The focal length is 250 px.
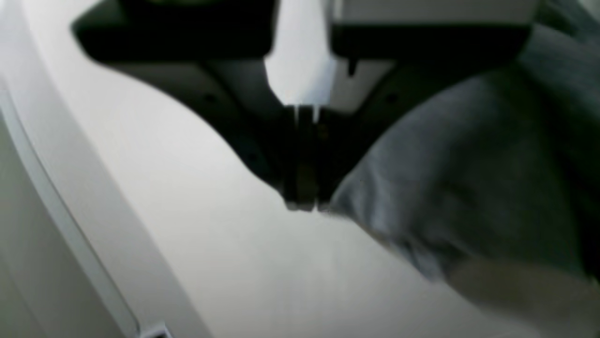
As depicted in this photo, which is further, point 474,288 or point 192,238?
point 192,238

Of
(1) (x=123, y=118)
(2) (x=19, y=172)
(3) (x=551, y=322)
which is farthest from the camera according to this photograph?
(2) (x=19, y=172)

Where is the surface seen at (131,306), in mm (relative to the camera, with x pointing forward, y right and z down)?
(454, -302, 245)

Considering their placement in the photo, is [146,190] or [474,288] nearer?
[474,288]

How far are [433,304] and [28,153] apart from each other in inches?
26.44

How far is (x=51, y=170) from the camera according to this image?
43.3 centimetres

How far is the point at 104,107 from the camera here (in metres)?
0.341

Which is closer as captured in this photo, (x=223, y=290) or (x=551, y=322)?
(x=551, y=322)

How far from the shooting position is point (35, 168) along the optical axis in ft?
1.481

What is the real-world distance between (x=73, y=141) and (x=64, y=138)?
2.2 centimetres

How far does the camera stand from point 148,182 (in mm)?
350

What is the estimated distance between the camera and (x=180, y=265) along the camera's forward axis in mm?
372

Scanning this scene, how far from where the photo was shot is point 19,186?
46.7cm

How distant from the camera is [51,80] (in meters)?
0.367

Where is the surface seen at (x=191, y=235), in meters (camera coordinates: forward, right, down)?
(0.348, -0.150, 0.092)

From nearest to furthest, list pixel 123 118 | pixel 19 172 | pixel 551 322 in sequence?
pixel 551 322 < pixel 123 118 < pixel 19 172

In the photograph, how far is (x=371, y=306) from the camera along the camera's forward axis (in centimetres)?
27.2

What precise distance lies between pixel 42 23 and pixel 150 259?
1.225 ft

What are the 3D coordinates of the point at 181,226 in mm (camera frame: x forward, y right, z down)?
(350, -165, 80)

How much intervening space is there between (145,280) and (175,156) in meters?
0.240

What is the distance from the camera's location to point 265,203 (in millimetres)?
288

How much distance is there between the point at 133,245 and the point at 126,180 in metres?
0.110

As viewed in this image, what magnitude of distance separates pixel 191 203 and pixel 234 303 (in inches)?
5.96
